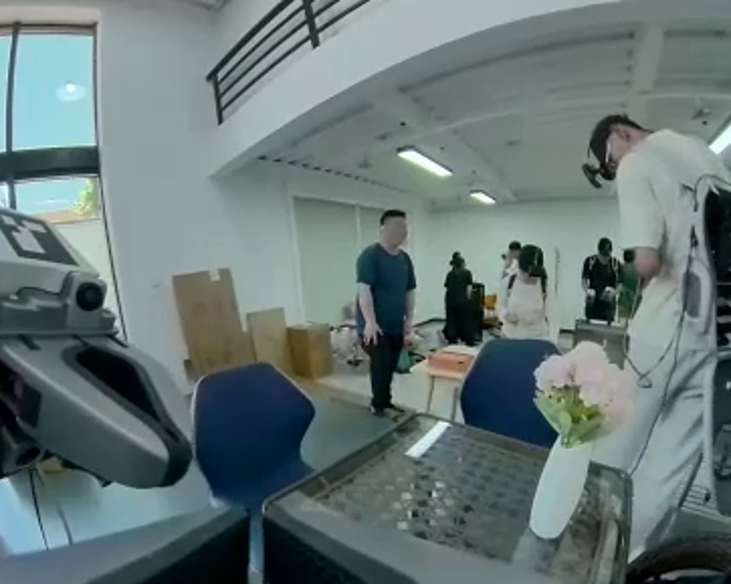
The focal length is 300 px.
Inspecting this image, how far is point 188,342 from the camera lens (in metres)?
2.923

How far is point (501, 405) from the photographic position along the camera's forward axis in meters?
1.102

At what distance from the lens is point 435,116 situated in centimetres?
329.6

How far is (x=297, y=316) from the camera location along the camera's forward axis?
4.400 m

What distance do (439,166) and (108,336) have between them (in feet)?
13.926

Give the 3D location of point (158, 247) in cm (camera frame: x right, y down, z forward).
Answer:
(-213.2, -57.8, 279.1)

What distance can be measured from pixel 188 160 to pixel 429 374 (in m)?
3.352

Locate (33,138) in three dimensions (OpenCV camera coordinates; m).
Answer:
(-3.088, -1.866, 1.868)

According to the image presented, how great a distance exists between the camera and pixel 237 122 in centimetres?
298.0

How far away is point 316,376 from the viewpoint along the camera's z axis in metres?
4.059

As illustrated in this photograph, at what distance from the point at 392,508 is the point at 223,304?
327.1cm

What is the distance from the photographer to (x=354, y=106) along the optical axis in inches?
113.58

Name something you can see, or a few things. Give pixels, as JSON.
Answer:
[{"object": "vase", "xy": [560, 490]}]

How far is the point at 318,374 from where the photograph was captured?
411.1 cm

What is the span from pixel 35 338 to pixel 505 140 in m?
4.684

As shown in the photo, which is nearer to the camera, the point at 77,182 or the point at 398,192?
the point at 77,182

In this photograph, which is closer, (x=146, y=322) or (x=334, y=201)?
(x=146, y=322)

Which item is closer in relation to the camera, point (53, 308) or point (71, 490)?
point (53, 308)
